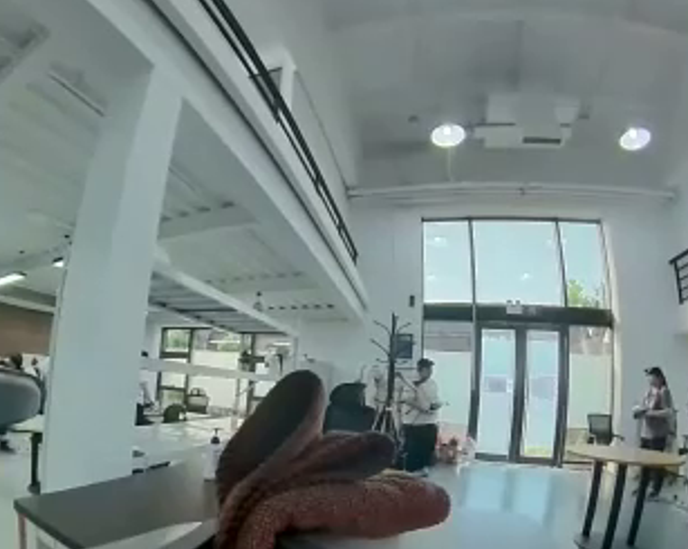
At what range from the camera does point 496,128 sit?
5620 mm

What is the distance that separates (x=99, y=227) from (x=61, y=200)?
2240mm

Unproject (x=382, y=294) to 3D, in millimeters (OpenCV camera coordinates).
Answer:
(723, 369, 6548)

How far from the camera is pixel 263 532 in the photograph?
0.072 meters

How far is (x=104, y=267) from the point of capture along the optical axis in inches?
38.37

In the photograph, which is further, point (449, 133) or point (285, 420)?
point (449, 133)

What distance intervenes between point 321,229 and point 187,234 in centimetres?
141.3

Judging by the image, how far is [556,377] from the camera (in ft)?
18.649

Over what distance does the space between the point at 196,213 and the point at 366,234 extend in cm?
432.5

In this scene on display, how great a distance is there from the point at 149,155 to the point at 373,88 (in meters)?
5.081

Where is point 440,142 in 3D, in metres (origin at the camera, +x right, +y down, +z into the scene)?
(1.678, -2.265, 5.950)

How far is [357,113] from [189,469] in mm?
6203

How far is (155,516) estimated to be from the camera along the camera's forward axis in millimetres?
529

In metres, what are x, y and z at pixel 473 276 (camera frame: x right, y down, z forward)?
(2.455, -0.008, 6.544)

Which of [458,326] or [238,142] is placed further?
[458,326]

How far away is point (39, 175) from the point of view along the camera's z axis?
207.9cm

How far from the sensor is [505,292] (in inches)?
250.46

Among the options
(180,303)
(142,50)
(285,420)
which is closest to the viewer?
(285,420)

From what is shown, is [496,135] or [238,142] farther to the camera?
[496,135]

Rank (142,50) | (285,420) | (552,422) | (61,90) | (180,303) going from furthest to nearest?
(552,422) > (180,303) > (61,90) > (142,50) > (285,420)

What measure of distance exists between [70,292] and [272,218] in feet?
6.521

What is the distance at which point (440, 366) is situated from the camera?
603.3 centimetres

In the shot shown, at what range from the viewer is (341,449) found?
9.4 centimetres
